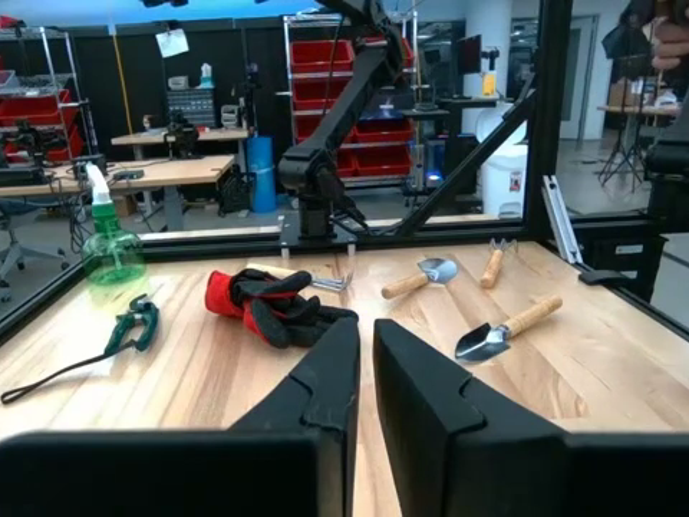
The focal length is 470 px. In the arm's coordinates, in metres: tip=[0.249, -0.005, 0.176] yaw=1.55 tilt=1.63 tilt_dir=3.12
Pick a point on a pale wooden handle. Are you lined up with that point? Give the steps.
Pale wooden handle: at (520, 322)
Spot straight below the gripper: below the picture
Gap right in the picture ≈ 0.185 m
Gap up in the picture ≈ 0.344 m
Picture right, in the arm's axes = (cos(yaw), sin(yaw)) = (cos(1.55), sin(1.55)) = (0.021, 1.000)
Picture up, in the arm's axes = (-sin(yaw), cos(yaw)) = (-1.000, 0.021)
Move = gap right * picture right + gap up * picture up = 0.185 * (0.021, 1.000) + 0.344 * (-1.000, 0.021) = (-0.340, 0.192) m
Target = tip + move = (0.249, -0.005) + (-0.340, 0.192) = (-0.091, 0.187) m
Length of the move = sqrt((-0.340)^2 + 0.192^2) = 0.390 m
Lined up (within 0.02 m)? 0.390 >= 0.02, so no
